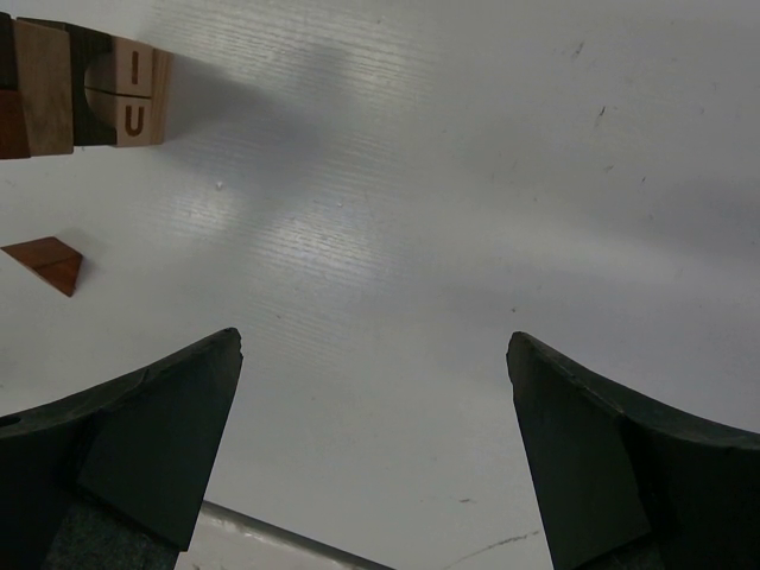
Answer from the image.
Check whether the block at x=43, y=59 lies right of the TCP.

No

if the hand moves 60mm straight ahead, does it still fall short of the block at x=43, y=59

Yes

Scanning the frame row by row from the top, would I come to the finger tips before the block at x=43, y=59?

No

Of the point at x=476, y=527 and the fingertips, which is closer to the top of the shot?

The fingertips

